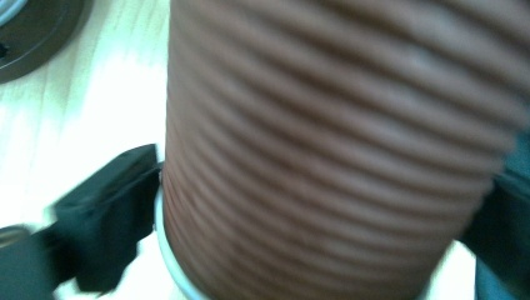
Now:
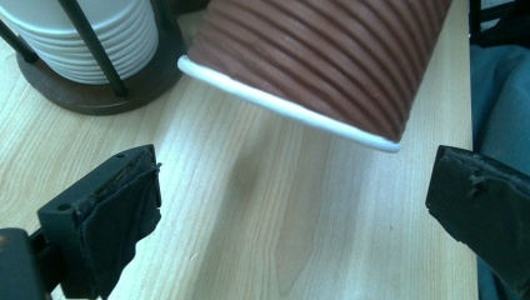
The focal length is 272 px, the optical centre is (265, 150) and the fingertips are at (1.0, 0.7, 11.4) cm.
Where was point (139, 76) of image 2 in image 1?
[19, 20]
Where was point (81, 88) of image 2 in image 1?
out of view
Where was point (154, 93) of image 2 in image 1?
[52, 43]
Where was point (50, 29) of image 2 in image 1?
out of view
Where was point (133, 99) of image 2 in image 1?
[20, 58]
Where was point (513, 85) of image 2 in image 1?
out of view
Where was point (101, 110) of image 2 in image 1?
out of view
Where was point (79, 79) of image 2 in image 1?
out of view
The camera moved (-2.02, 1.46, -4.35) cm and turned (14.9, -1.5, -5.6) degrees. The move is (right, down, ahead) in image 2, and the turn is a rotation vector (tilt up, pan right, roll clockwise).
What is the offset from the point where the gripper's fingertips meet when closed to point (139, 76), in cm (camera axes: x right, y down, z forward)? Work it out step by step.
In image 1: (19, 20)
Lens distortion: small
Without the rotation = (19, 20) rotated by (-14.9, 1.5, 5.6) degrees = (62, 81)
Disparity in x = 62 - 139 = -77 px
Pixels from centre = 62 - 265 = -203 px
Depth = (focal length · move right - pixels from centre · move ahead) / disparity = (272 · (-2.02) - (-203) · (-4.35)) / (-77) = (-549.44 - 883.05) / (-77) = -1432.49 / (-77) = 18.6 cm
Right of the camera = (x - centre x) · depth / focal length = (139 - 265) · 18.6 / 272 = -8.6 cm
Down from the camera = (y - centre y) · depth / focal length = (76 - 150) · 18.6 / 272 = -5.1 cm
Offset = (right, down, depth) - fingertips = (-8.6, -5.1, 18.6) - (1.0, 0.7, 11.4) = (-9.6, -5.8, 7.2) cm
Between the fingers? no
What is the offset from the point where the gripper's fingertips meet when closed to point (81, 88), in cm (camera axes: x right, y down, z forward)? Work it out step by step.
In image 1: out of view, so can't triangulate
Depth ≈ 17.6 cm
Right of the camera = (x - centre x) · depth / focal length = (81 - 265) · 17.6 / 272 = -11.9 cm
Down from the camera = (y - centre y) · depth / focal length = (88 - 150) · 17.6 / 272 = -4.0 cm
Offset = (right, down, depth) - fingertips = (-11.9, -4.0, 17.6) - (1.0, 0.7, 11.4) = (-12.9, -4.7, 6.2) cm
Between the fingers? no
